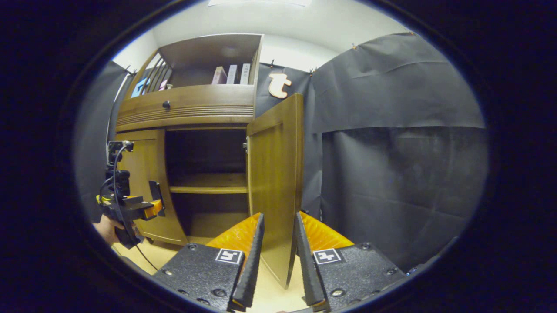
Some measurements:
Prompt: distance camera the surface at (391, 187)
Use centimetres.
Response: 57.1 centimetres.

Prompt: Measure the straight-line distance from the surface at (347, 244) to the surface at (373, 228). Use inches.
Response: 33.1 inches.

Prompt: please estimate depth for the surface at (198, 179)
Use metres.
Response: 0.508 metres.

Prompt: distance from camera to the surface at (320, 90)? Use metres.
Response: 1.151 metres.

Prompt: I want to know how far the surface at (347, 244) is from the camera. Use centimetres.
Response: 7.3 centimetres.

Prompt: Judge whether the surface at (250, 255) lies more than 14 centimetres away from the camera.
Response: No.

